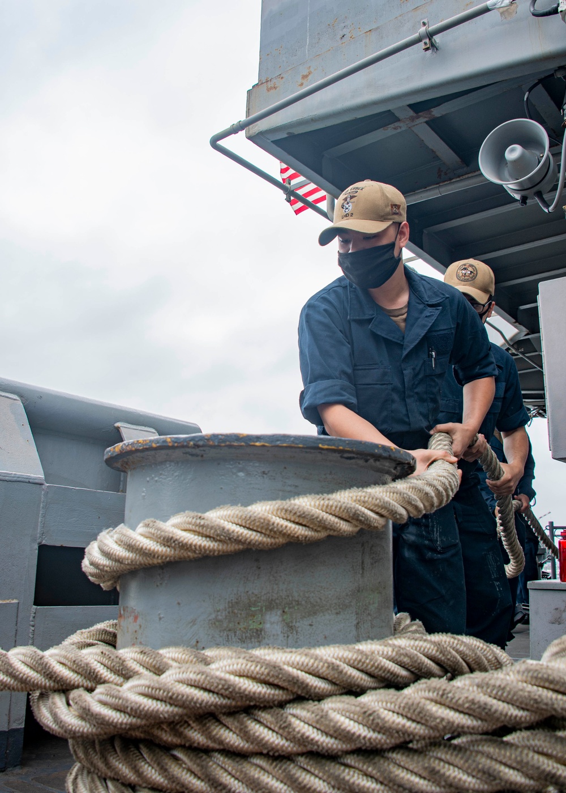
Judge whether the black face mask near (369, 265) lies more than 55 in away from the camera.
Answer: yes
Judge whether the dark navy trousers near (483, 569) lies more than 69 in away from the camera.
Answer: yes
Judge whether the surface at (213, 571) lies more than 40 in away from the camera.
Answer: yes
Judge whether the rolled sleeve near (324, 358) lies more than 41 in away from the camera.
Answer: yes
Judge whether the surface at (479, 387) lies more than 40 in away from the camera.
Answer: yes
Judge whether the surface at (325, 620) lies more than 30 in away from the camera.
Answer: yes
